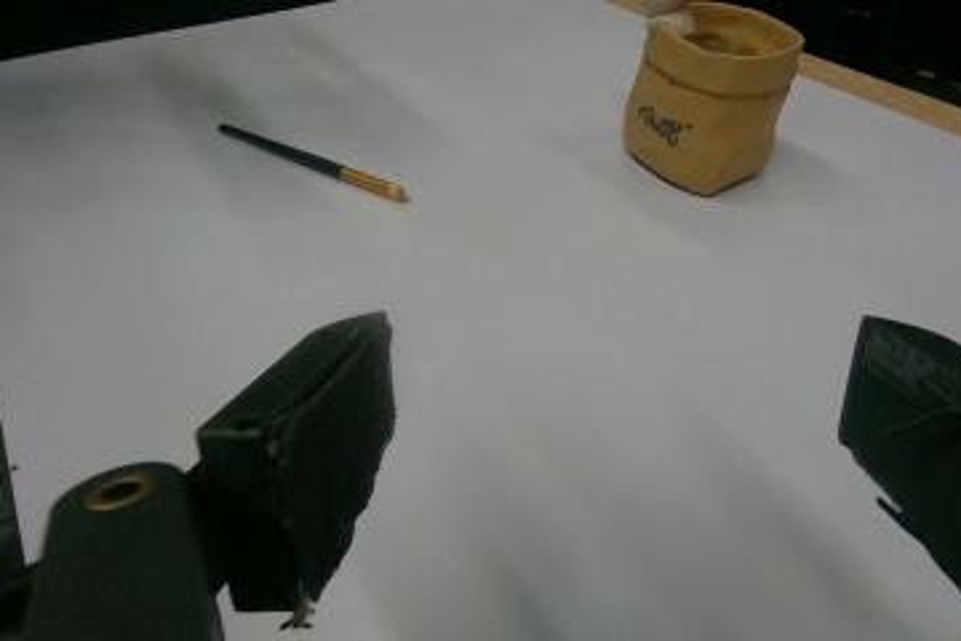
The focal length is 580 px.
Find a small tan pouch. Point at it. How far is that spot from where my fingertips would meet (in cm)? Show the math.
Where the fingertips would meet: pixel (605, 364), depth: about 11.2 cm
Small tan pouch: pixel (714, 100), depth: about 28.1 cm
Forward = object depth - fingertip depth = 28.1 - 11.2 = 16.9 cm
Right of the fingertips: about 6.7 cm
Down from the fingertips: about -11.6 cm
Straight-line distance = sqrt(forward^2 + right^2 + down^2) = sqrt(16.9^2 + 6.7^2 + (-11.6)^2) = 21.6 cm
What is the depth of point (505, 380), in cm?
22.8
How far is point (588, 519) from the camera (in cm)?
18.8
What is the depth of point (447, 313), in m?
0.253
